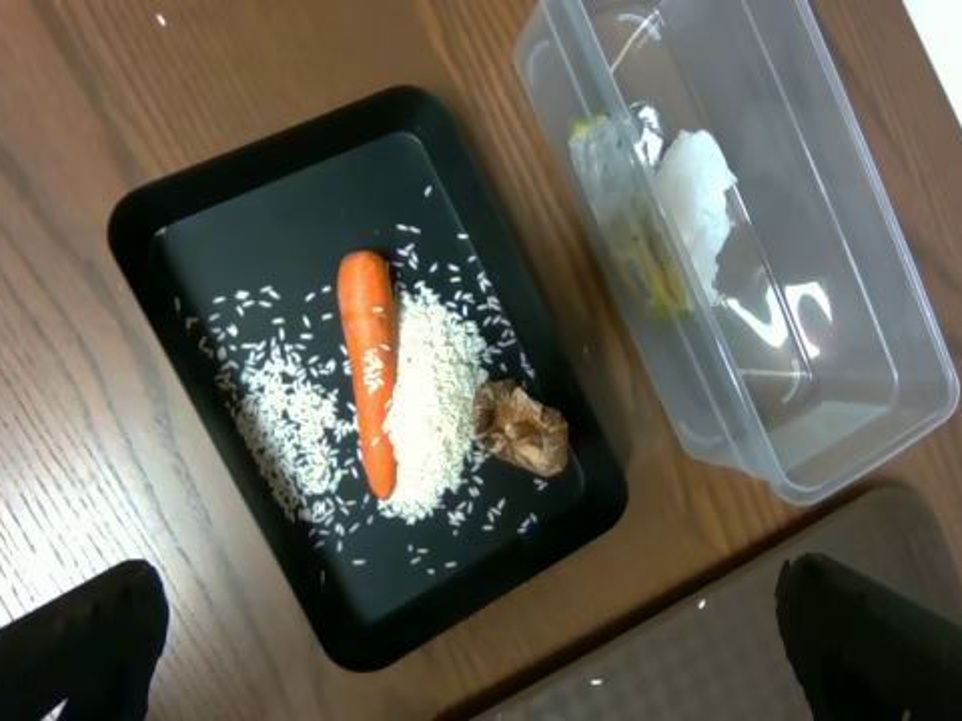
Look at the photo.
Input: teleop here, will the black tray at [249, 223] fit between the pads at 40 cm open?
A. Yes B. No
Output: A.
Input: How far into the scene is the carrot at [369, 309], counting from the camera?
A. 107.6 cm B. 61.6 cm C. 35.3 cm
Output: C.
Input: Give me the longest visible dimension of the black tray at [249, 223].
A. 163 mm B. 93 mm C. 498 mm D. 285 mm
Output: D.
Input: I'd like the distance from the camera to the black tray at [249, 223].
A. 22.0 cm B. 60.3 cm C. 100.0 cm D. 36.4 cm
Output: D.
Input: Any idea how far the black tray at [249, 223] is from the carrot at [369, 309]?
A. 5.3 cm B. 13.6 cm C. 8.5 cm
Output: C.
